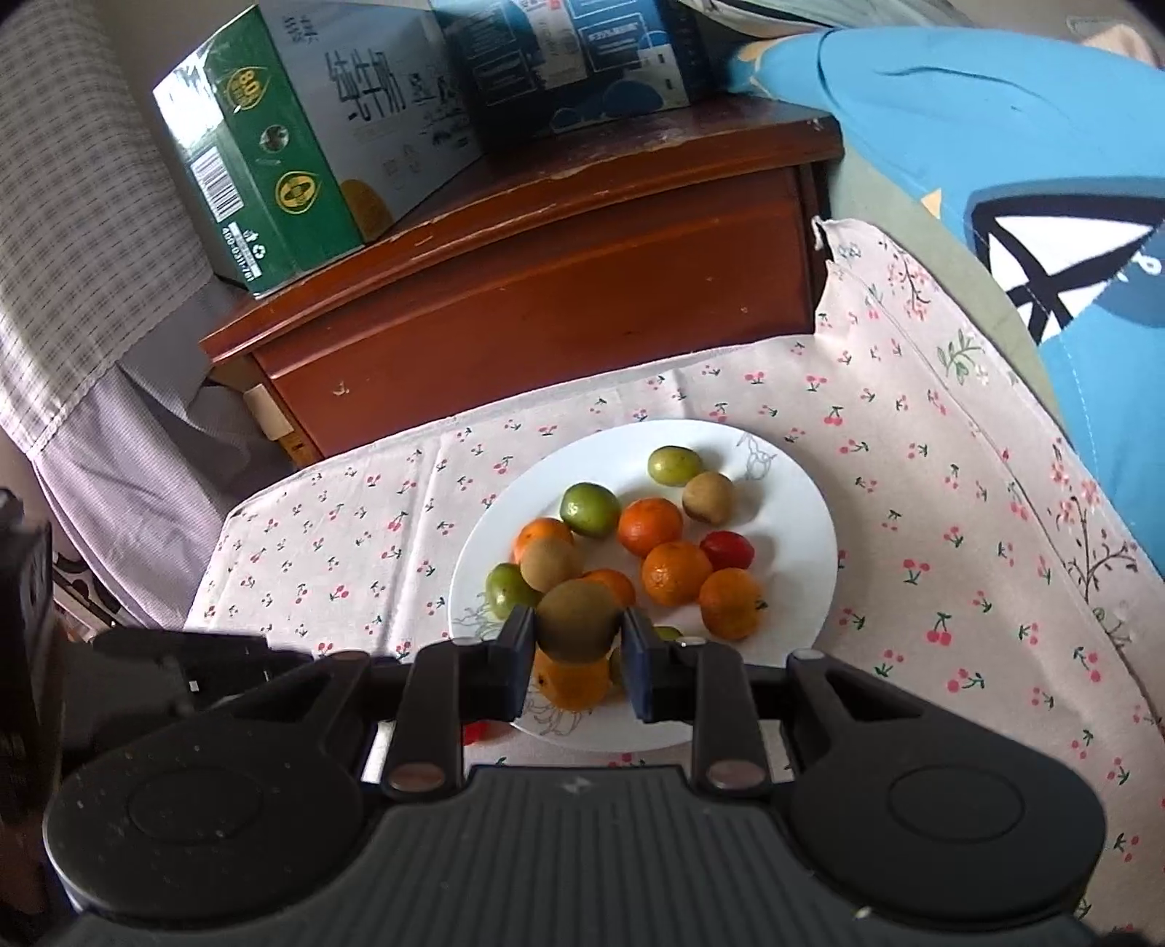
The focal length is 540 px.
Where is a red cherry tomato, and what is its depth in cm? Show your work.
Position in the image: (726, 547)
Opposite edges: (703, 550), (754, 549)
Span in the image = sqrt((754 - 703)^2 + (550 - 549)^2) = 51 px
True span: about 2.5 cm
Distance = focal length * true span / span in the image = 540 * 2.5 / 51 = 26.5 cm
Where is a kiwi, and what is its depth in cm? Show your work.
Position in the image: (576, 613)
Opposite edges: (568, 663), (583, 579)
Span in the image = sqrt((583 - 568)^2 + (663 - 579)^2) = 85 px
True span: about 2.3 cm
Distance = focal length * true span / span in the image = 540 * 2.3 / 85 = 14.6 cm
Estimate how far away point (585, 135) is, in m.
0.397
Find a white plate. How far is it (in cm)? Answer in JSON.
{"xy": [783, 514], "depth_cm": 26.6}
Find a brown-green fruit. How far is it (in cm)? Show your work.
Position in the image: (552, 560)
Opposite edges: (521, 575), (575, 548)
Span in the image = sqrt((575 - 521)^2 + (575 - 548)^2) = 60 px
True span: about 3.0 cm
Distance = focal length * true span / span in the image = 540 * 3.0 / 60 = 27.0 cm
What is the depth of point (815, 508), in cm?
25.6
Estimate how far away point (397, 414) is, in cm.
42.7
